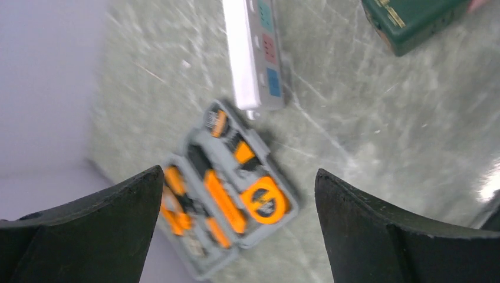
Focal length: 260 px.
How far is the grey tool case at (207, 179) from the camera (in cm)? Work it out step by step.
Physical size ≈ 20.0 cm
Endpoints: (181, 142), (254, 245)
Size in pixels = √((254 - 181)² + (245 - 142)²) = 126 px
Distance = focal length × physical size / size in pixels = 260 × 20.0 / 126 = 41.3 cm
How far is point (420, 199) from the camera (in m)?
0.27
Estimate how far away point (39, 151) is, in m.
0.57
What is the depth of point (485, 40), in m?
0.23
